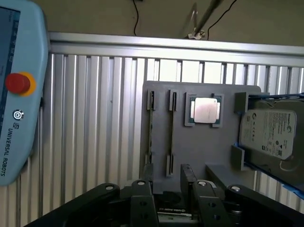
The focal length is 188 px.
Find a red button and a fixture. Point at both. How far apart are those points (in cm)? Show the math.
Red button: at (17, 82), depth ≈ 26.6 cm
Fixture: at (204, 156), depth ≈ 33.2 cm
Difference across the image ≈ 31.0 cm
Depth difference = 33.2 - 26.6 = 6.6 cm
Total distance = √(difference across the image² + depth difference²) = √(31.0² + 6.6²) = 31.7 cm
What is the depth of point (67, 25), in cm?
115.8
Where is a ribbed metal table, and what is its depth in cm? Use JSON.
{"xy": [95, 142], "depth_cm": 33.6}
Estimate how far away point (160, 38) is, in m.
0.33
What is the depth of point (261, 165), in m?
0.26
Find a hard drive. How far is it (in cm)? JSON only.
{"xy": [268, 132], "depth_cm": 25.1}
